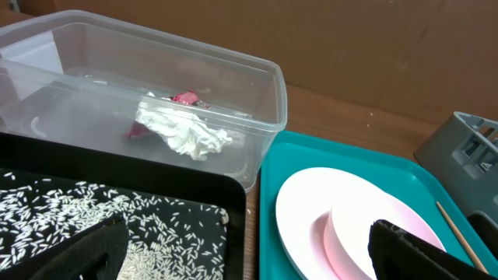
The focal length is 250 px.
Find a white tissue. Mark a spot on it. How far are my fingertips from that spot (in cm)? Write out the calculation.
Where the fingertips would meet: pixel (247, 229), depth ≈ 9.5 cm
White tissue: pixel (194, 140), depth ≈ 27.3 cm
Ahead = object depth - fingertip depth = 27.3 - 9.5 = 17.8 cm
Right of the fingertips ≈ -5.8 cm
Down from the fingertips ≈ -3.4 cm
Distance = √(ahead² + right² + down²) = √(17.8² + (-5.8)² + (-3.4)²) = 19.0 cm
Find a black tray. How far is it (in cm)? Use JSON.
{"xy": [29, 155], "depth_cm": 24.7}
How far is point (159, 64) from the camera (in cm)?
39.7
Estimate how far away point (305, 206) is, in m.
0.304
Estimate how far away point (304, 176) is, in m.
0.331
